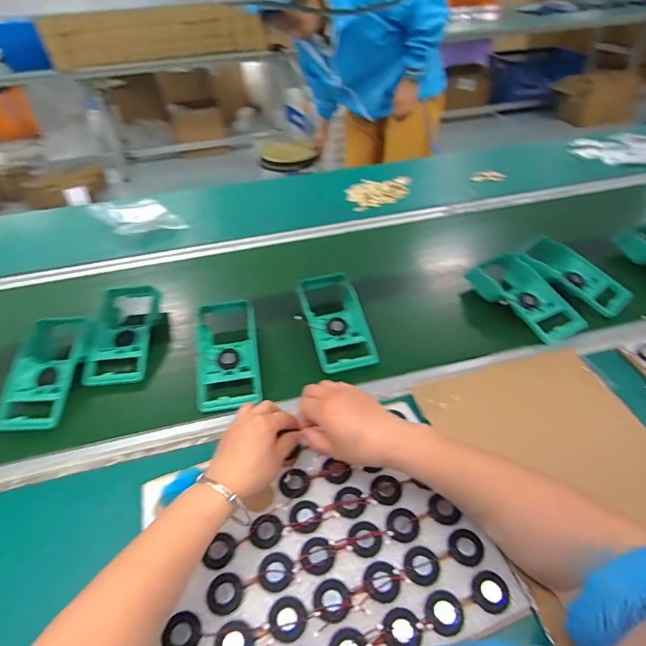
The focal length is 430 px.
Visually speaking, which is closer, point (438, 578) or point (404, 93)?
point (438, 578)

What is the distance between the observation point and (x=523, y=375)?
618mm

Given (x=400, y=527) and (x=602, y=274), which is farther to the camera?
(x=602, y=274)

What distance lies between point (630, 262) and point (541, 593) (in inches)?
27.20

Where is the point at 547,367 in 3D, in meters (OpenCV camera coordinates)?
(0.311, 0.062, 0.600)

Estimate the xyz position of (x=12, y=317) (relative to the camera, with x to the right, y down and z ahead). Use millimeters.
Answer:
(-664, -11, 929)

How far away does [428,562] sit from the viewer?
0.41m

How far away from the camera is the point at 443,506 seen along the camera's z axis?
45.1 cm

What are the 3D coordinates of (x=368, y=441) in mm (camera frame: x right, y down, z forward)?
(44, 114, 418)

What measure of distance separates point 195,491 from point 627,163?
4.821ft

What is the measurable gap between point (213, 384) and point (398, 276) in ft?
2.65

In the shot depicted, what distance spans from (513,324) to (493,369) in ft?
0.32

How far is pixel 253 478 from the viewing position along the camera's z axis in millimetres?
398

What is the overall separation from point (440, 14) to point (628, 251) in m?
1.05

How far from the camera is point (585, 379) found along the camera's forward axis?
22.74 inches

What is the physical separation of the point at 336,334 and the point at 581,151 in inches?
43.87

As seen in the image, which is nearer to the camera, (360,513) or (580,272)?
(360,513)

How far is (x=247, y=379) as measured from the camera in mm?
605

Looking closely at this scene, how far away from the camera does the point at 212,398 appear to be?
59.6 cm

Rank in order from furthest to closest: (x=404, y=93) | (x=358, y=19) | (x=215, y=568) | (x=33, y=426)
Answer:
(x=404, y=93) > (x=358, y=19) > (x=33, y=426) > (x=215, y=568)

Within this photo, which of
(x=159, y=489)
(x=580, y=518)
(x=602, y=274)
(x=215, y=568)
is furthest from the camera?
(x=602, y=274)

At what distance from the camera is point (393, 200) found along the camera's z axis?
1061 millimetres

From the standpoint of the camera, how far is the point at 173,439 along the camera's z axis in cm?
54.7
